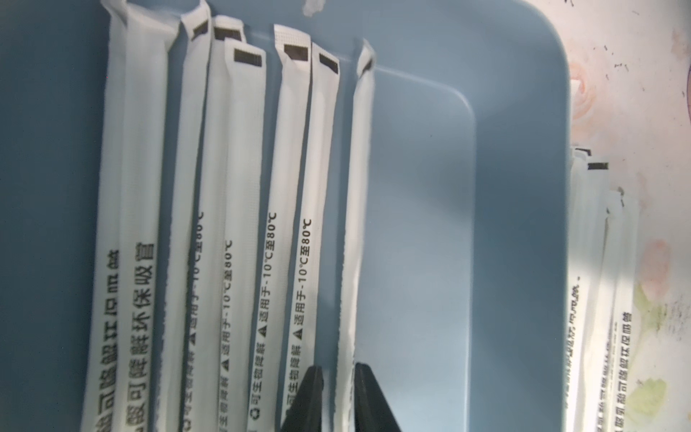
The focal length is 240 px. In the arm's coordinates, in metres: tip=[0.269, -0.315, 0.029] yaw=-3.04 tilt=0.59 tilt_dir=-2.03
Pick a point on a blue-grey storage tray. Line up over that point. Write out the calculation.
Blue-grey storage tray: at (461, 303)
Spot straight below the gripper: (328, 353)
Error right in the picture ≈ 0.073 m
Error up in the picture ≈ 0.015 m
Picture right, in the arm's axes = (cos(yaw), sin(yaw)) = (cos(-3.04), sin(-3.04)) = (-0.995, -0.101)
Picture up, in the arm's axes = (-sin(yaw), cos(yaw)) = (0.101, -0.995)
Move = error right · picture right + error up · picture up = 0.073 · (-0.995, -0.101) + 0.015 · (0.101, -0.995) = (-0.071, -0.022) m
Goal = tip + move = (0.269, -0.315) + (-0.071, -0.022) = (0.198, -0.337) m
Length of the move = √((-0.071)² + (-0.022)²) = 0.074 m
Lined up before the move (within 0.02 m)? 0.074 ≥ 0.02, so no
